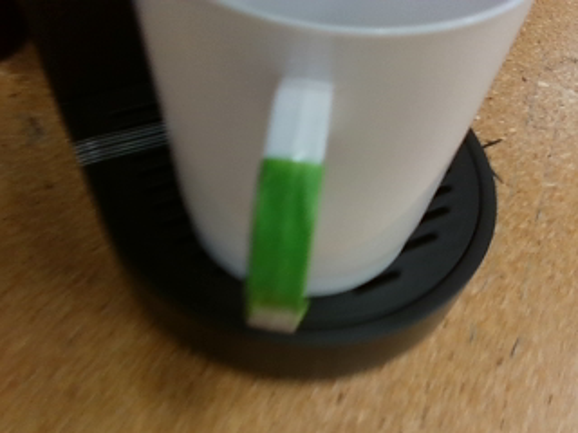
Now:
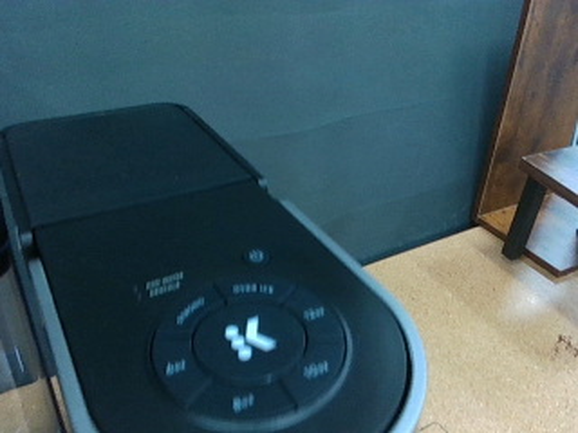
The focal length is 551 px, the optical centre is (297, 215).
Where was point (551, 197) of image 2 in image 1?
out of view
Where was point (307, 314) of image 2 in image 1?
out of view
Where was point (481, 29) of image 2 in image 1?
out of view
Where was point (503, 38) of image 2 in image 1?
out of view
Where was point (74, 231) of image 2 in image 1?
out of view
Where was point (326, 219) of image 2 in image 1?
out of view
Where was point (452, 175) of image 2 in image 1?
out of view
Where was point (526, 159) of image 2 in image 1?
out of view
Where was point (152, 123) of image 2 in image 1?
out of view
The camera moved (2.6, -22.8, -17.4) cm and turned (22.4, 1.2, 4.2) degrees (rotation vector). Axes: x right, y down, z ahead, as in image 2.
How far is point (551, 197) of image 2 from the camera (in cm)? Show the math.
Match in image 1: out of view, so can't triangulate
Depth ~ 90.8 cm
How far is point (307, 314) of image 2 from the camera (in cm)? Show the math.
Match in image 1: out of view, so can't triangulate
Depth ~ 20.1 cm
